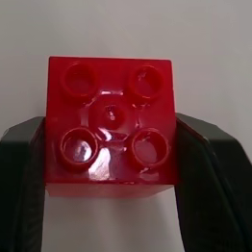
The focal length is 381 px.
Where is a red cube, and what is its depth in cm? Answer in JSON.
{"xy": [110, 126], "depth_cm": 9.0}
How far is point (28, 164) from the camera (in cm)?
7.0
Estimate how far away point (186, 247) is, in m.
0.08
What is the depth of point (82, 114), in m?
0.09
